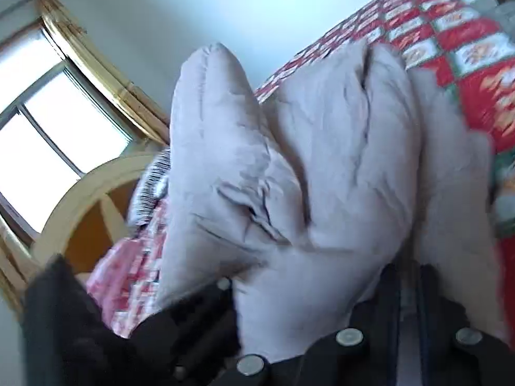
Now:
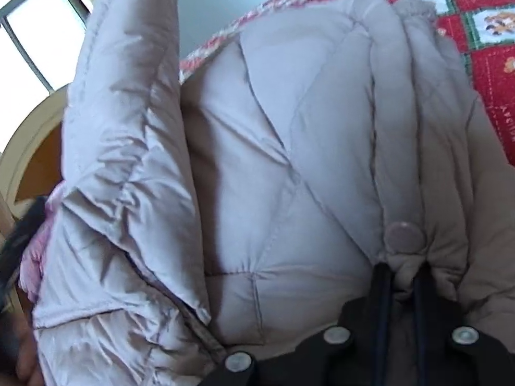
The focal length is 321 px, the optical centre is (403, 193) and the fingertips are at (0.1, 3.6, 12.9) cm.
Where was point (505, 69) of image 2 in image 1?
[482, 86]
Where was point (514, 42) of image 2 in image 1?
[487, 66]
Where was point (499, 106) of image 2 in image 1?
[480, 112]
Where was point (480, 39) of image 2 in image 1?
[463, 70]
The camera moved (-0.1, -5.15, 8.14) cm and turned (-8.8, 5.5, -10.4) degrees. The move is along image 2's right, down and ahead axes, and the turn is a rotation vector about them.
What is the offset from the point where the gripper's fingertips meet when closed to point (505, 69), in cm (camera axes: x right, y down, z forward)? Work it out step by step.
Same point in image 1: (482, 86)
Lens distortion: large, but it mostly cancels out here
Corrected for the turn = (482, 86) rotated by (8.8, -5.5, 10.4) degrees = (477, 46)
Disparity in x = 477 − 505 = -28 px
Pixels from centre = 477 − 403 = 74 px
Depth = (focal length × move right − pixels from centre × move ahead) / disparity = (321 × (-0.1) − 74 × 8.14) / (-28) = (-32.1 − 602.36) / (-28) = -634.46 / (-28) = 22.7 cm
Right of the camera ≈ 7.9 cm
Down from the camera ≈ -9.7 cm
Offset = (right, down, depth) − fingertips = (7.9, -9.7, 22.7) − (0.1, 3.6, 12.9) = (7.8, -13.3, 9.8) cm
Between the fingers? no
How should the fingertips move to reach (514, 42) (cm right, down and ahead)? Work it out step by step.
Same point in image 1: (487, 66)
Lens distortion: too large to triangulate
Depth ≈ 24.4 cm
Right of the camera ≈ 9.6 cm
Down from the camera ≈ -13.1 cm
Offset = (right, down, depth) − fingertips = (9.6, -13.1, 24.4) − (0.1, 3.6, 12.9) = (9.5, -16.7, 11.5) cm
Between the fingers? no
